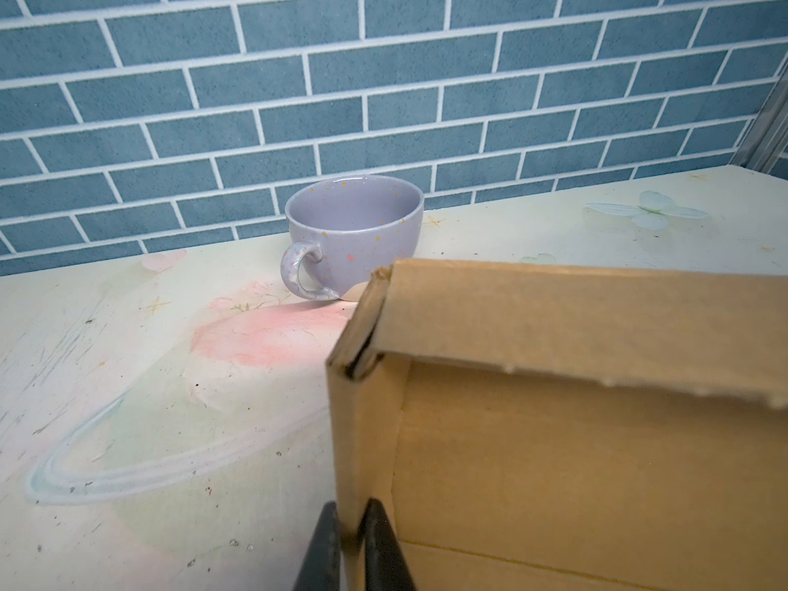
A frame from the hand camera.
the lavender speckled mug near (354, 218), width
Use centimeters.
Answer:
10.4 centimeters
